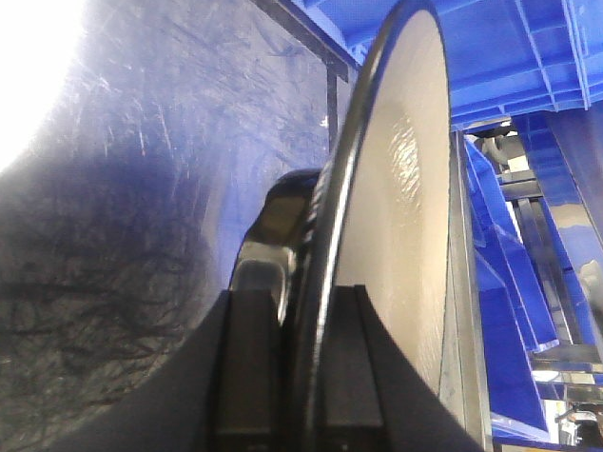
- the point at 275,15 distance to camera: 0.331 meters
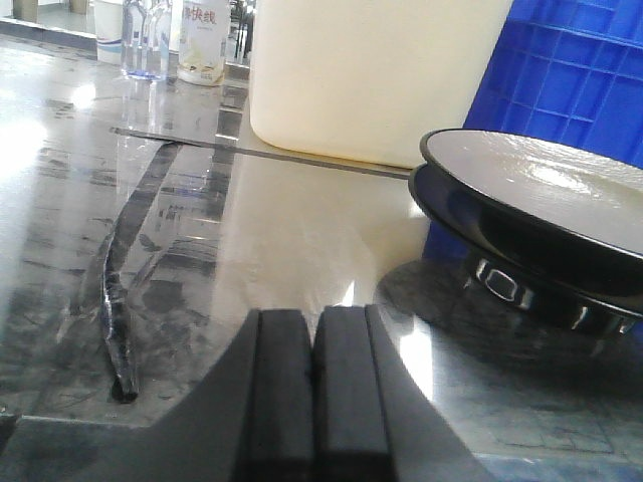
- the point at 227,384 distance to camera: 0.079 meters
